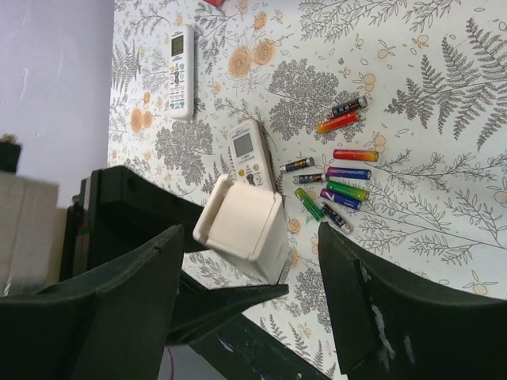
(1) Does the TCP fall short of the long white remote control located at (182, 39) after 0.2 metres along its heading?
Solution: yep
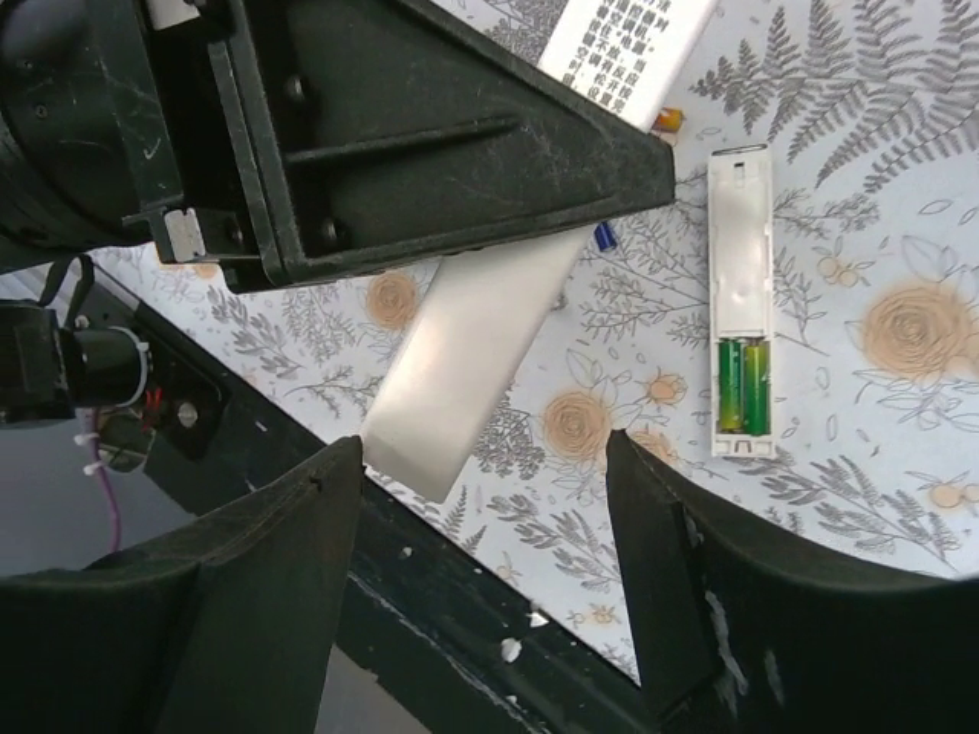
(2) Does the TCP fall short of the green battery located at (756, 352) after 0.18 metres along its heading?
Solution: nope
